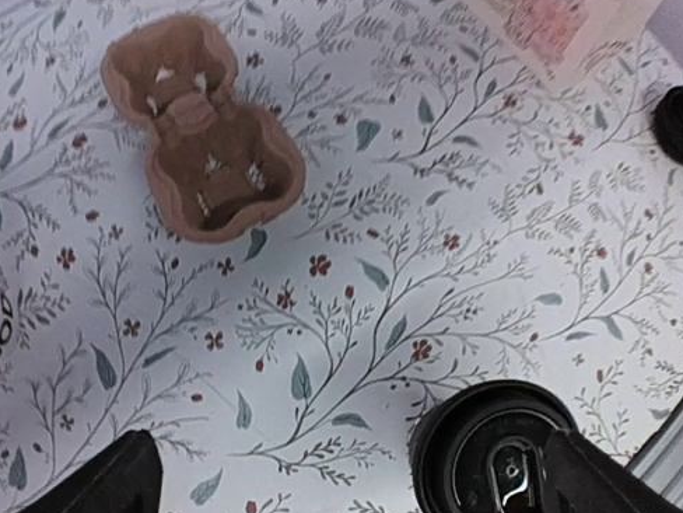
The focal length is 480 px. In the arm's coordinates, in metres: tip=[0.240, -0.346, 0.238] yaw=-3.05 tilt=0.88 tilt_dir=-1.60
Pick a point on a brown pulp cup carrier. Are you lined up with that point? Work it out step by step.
Brown pulp cup carrier: at (224, 168)
Going straight down, the gripper lands at: (304, 436)
Offset right in the picture ~ -0.068 m
Offset up in the picture ~ 0.195 m
Picture right, in the arm's axes = (cos(yaw), sin(yaw)) = (cos(-3.05), sin(-3.05)) = (-0.996, -0.091)
Picture up, in the arm's axes = (-sin(yaw), cos(yaw)) = (0.091, -0.996)
Move = offset right * picture right + offset up * picture up = -0.068 * (-0.996, -0.091) + 0.195 * (0.091, -0.996) = (0.085, -0.188) m
Target = tip + move = (0.240, -0.346) + (0.085, -0.188) = (0.325, -0.534) m
Length of the move = sqrt(0.085**2 + (-0.188)**2) = 0.206 m
Lined up (within 0.02 m)? 0.206 >= 0.02, so no
